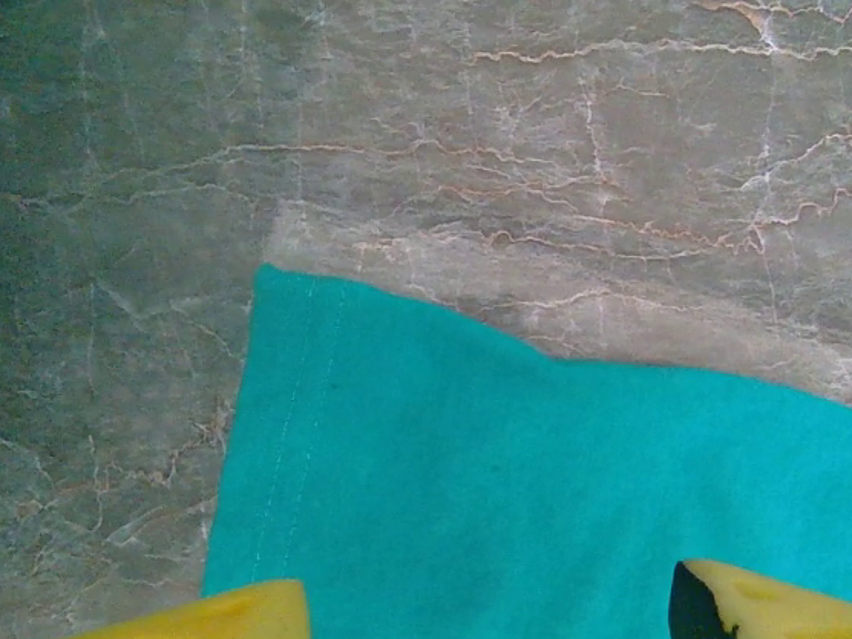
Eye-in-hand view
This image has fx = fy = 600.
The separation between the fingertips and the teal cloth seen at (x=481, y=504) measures 4.8 centimetres.
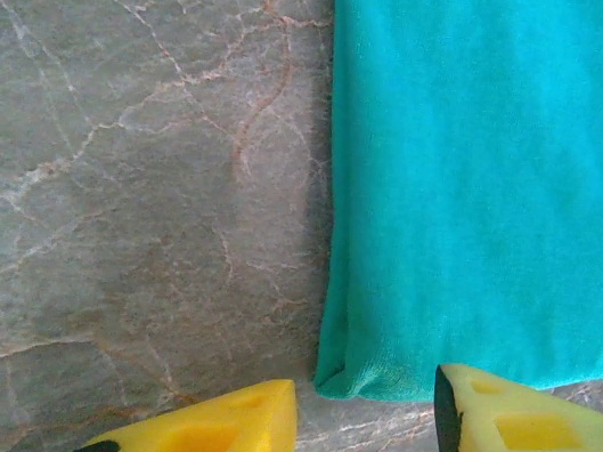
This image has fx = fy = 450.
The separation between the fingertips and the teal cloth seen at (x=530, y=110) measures 8.8 centimetres.
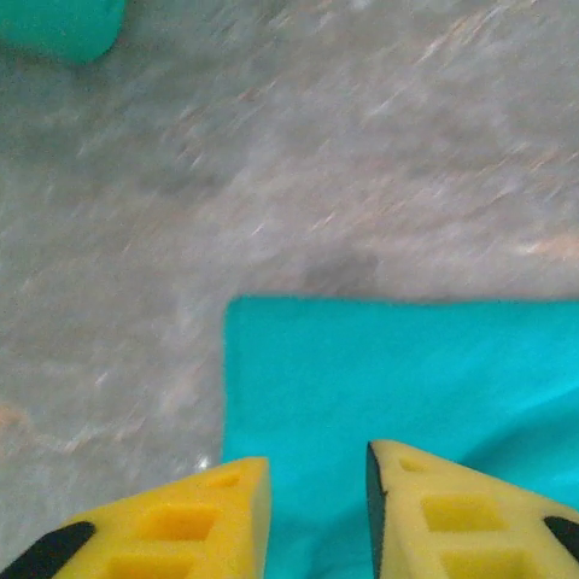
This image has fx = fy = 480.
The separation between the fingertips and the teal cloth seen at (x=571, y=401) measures 12.9 centimetres.
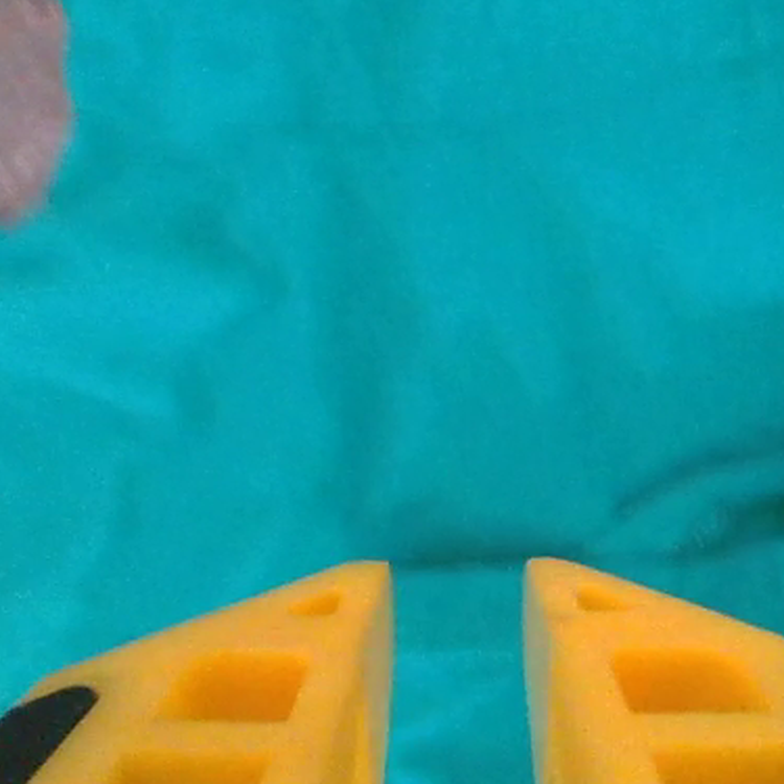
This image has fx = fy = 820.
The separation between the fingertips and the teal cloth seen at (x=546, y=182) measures 9.5 centimetres.
